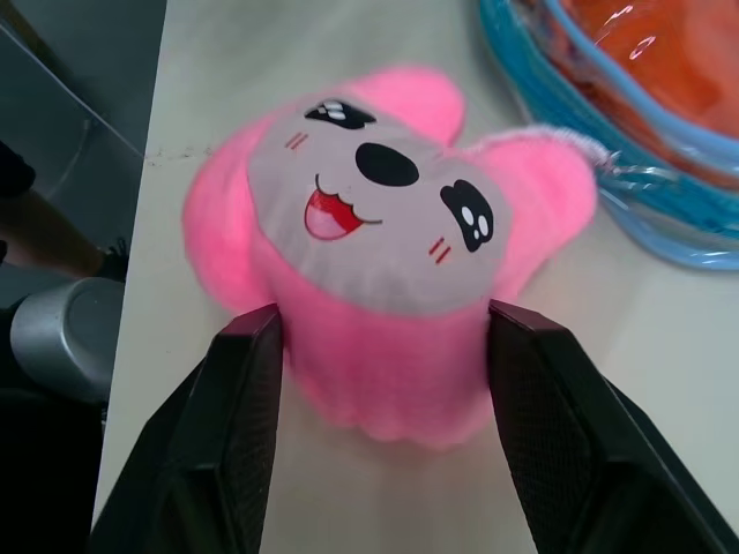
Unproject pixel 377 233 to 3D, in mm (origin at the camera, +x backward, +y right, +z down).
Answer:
(-87, 3, -8)

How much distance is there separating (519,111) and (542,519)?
145mm

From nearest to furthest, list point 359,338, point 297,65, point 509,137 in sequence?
point 359,338 → point 509,137 → point 297,65

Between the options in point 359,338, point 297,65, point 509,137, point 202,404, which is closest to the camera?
point 202,404

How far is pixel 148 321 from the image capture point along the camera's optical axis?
148 mm

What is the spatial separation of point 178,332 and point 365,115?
0.088 metres

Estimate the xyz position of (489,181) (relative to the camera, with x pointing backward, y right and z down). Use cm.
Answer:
(-10.3, 2.9, -2.1)

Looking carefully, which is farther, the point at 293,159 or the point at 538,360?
the point at 293,159

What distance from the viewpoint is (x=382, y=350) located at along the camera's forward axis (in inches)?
3.44

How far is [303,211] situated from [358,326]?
0.026m

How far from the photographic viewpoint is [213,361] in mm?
72

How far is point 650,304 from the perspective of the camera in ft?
0.448

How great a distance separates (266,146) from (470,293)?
57 mm

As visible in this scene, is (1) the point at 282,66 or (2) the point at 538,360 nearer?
(2) the point at 538,360

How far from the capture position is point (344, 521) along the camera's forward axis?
0.344 ft

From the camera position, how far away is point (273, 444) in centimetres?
8.4

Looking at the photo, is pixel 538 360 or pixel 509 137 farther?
pixel 509 137

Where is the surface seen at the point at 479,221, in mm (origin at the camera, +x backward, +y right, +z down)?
(-93, 24, -11)

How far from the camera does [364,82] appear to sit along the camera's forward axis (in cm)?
13.9

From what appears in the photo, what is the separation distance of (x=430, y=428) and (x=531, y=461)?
0.025 meters

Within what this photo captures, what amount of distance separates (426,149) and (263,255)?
4.3 cm

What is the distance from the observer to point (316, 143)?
0.102 meters

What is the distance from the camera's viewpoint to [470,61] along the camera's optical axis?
189 millimetres
